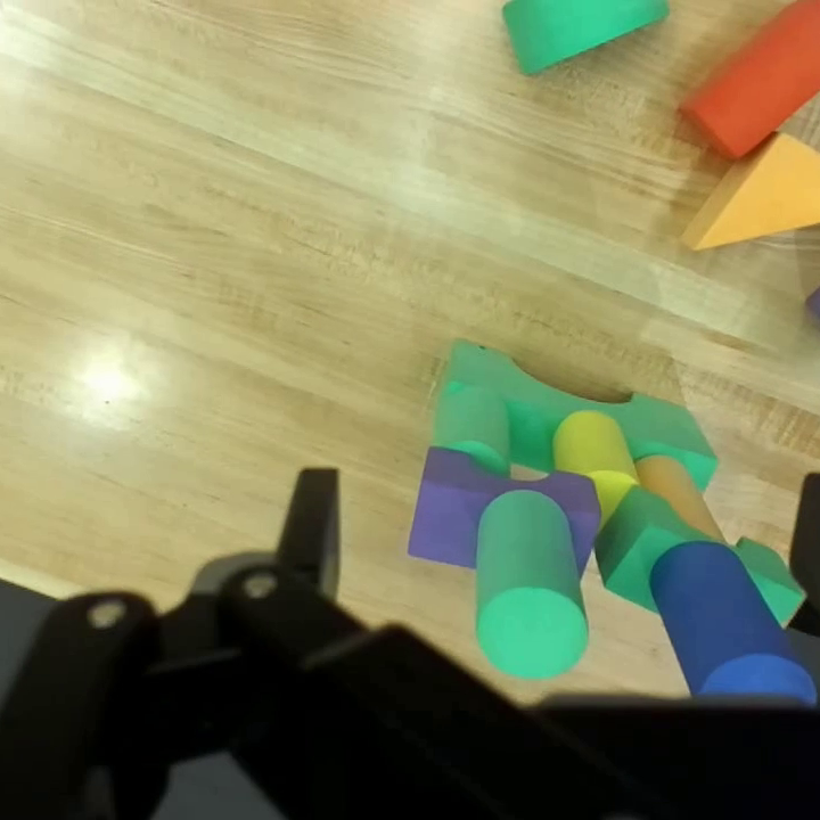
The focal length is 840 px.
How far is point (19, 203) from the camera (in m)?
0.51
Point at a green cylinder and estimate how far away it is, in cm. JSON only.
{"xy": [529, 582], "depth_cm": 27.7}
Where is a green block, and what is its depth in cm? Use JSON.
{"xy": [659, 425], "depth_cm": 47.8}
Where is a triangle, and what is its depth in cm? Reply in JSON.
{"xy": [786, 189], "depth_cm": 43.1}
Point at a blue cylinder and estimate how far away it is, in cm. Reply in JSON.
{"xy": [730, 641], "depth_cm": 28.7}
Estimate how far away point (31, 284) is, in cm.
52.8
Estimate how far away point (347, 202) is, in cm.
49.2
